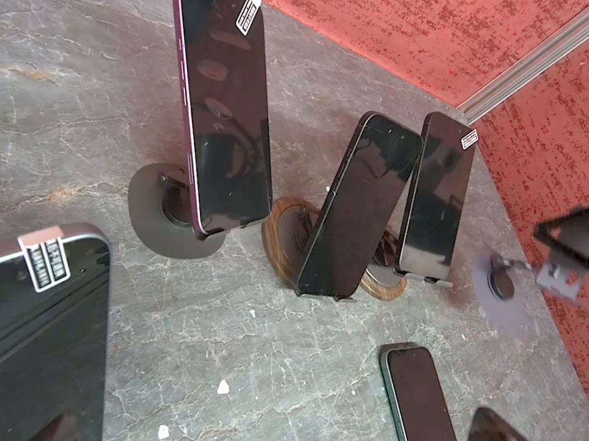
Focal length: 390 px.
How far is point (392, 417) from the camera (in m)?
0.352
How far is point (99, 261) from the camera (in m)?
0.134
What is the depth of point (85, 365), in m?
0.155
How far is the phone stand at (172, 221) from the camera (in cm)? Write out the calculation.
True size: about 8.1 cm
Edge pixels: (139, 169), (196, 258)
Apparent size = sqrt((196 - 139)^2 + (258 - 169)^2) = 106 px
Depth = focal length * true size / apparent size = 390 * 8.1 / 106 = 29.8 cm
